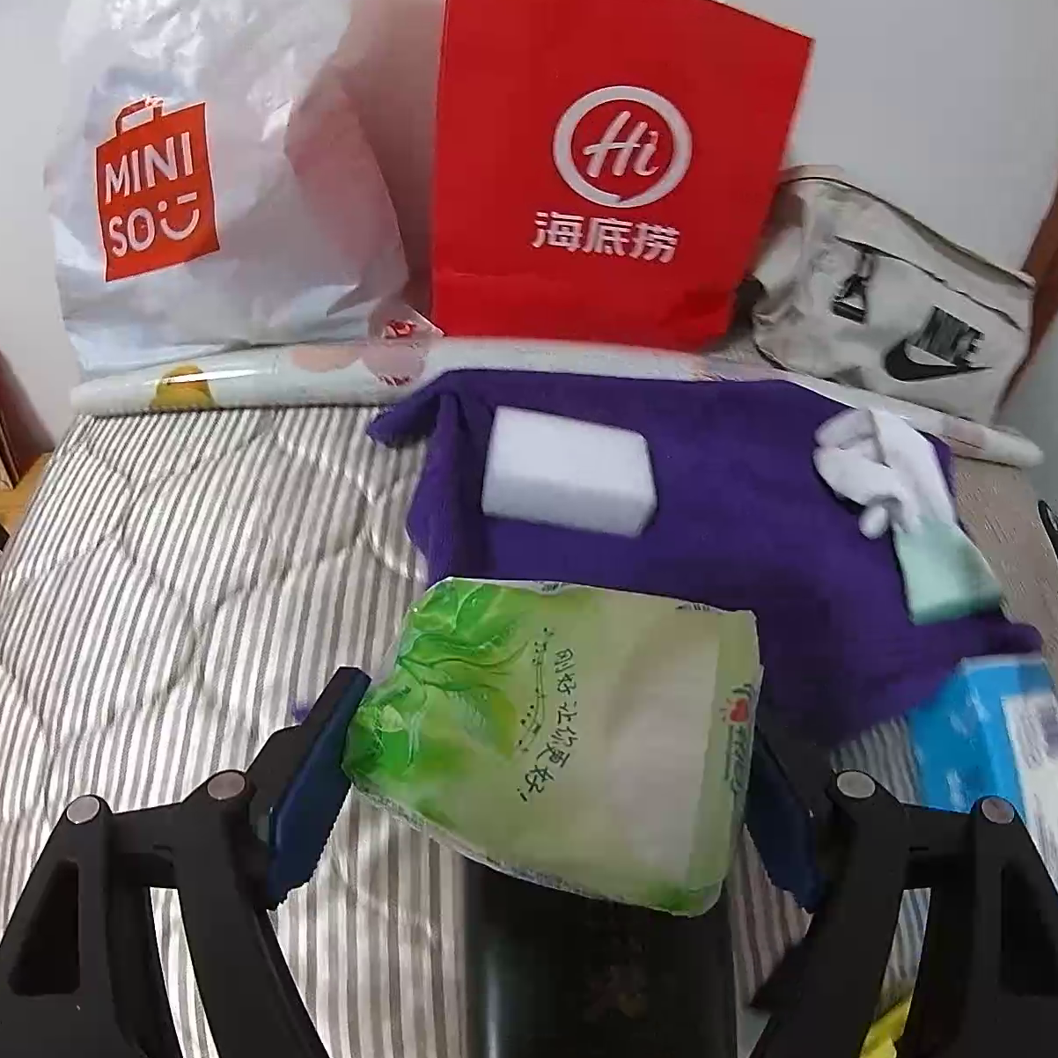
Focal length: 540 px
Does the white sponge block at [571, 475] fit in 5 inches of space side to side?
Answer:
yes
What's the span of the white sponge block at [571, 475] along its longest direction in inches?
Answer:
about 3.3 inches
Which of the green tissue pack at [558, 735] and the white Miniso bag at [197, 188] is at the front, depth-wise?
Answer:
the green tissue pack
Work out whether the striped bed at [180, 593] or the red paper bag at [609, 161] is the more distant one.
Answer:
the red paper bag
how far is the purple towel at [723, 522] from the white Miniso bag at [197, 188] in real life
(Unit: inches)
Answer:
about 13.6 inches
